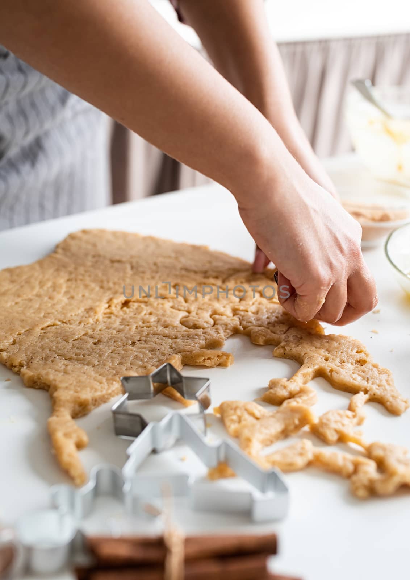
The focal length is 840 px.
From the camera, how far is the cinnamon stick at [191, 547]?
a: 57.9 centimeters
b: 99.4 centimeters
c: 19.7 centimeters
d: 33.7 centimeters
d
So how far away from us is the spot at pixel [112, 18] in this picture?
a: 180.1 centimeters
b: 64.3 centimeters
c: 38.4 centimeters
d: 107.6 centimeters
c
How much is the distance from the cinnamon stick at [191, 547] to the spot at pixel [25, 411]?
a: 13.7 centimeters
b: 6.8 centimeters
a
